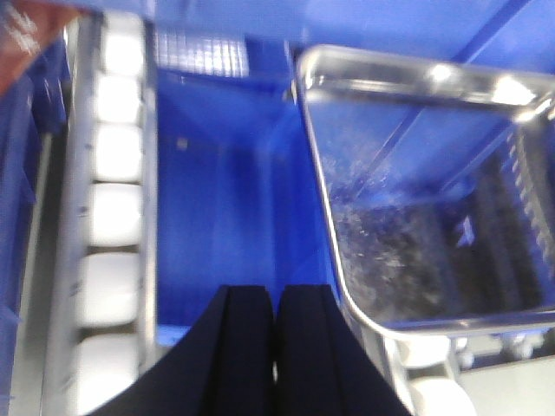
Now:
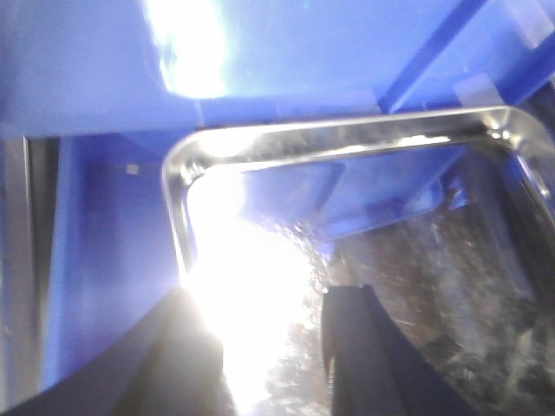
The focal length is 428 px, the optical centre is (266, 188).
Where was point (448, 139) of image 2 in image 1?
[504, 108]
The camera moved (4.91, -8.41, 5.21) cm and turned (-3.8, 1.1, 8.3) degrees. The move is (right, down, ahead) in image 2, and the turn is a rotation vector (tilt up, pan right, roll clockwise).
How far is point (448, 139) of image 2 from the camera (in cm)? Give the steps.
In image 1: (504, 108)
Lens distortion: small
Corrected for the turn = (504, 108) rotated by (3.8, -1.1, -8.3) degrees = (481, 46)
Parallax in y = 46 - 139 = -93 px
Pixels from centre = 46 - 188 = -142 px
Depth = (focal length * move down - pixels from centre * move ahead) / parallax = (428 * (-8.41) - (-142) * 5.21) / (-93) = (-3599.48 - (-739.82)) / (-93) = -2859.66 / (-93) = 30.7 cm
